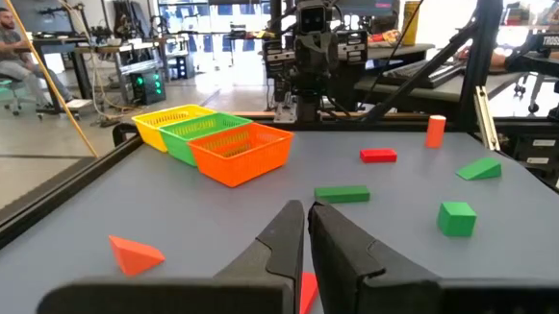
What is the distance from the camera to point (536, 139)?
694mm

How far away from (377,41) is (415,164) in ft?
2.41

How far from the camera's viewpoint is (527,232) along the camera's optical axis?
36.2 cm

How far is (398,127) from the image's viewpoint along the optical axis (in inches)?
28.12

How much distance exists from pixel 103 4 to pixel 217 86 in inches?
63.99

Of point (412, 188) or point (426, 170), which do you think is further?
point (426, 170)

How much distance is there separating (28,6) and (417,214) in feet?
15.54

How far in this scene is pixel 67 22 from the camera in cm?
379.7

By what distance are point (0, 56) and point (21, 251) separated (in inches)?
178.06

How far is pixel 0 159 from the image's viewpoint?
2.78 metres

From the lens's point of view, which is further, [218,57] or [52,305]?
[218,57]

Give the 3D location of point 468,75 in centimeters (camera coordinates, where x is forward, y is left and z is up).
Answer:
(68.3, -41.1, 17.8)

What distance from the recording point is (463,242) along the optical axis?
348 mm

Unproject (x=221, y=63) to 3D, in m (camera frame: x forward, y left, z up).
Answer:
(4.429, 0.817, 1.319)

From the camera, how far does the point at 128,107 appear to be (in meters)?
3.98

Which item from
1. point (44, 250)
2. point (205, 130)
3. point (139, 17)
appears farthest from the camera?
point (139, 17)

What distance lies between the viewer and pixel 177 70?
4350 millimetres

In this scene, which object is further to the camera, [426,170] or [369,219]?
[426,170]

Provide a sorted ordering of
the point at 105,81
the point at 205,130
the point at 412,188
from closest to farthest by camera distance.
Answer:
1. the point at 412,188
2. the point at 205,130
3. the point at 105,81

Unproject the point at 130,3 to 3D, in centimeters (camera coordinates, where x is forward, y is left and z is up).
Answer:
(361.7, 173.3, 178.8)

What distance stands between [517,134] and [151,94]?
13.346 feet

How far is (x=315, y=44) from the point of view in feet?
1.71

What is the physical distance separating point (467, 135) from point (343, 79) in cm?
39.7
